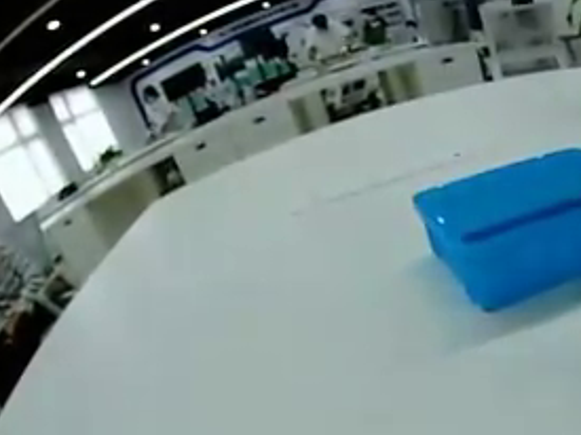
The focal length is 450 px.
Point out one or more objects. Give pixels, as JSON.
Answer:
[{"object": "container", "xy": [529, 224]}]

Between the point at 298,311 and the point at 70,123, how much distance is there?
6.47 metres

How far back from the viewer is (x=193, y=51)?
18.770ft

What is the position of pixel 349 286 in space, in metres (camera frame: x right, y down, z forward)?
(0.050, 0.058, 0.372)

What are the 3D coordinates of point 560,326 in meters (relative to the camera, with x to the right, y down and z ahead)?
(0.164, 0.060, 0.230)

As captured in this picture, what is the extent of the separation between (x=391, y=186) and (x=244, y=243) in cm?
19.9

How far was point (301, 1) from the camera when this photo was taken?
5.39 m

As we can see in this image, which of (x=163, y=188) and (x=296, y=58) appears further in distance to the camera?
(x=296, y=58)

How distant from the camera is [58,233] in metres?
3.08

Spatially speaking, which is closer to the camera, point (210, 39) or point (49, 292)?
point (49, 292)

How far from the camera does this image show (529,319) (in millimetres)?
248

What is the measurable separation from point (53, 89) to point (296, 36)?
3.48 metres

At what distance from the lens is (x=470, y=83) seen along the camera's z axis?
2.57 metres

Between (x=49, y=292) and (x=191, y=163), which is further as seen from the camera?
(x=191, y=163)

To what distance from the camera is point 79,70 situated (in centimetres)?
585.0

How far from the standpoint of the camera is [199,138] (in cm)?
278.3

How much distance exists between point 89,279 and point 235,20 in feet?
18.15

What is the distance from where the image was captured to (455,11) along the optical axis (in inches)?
119.59
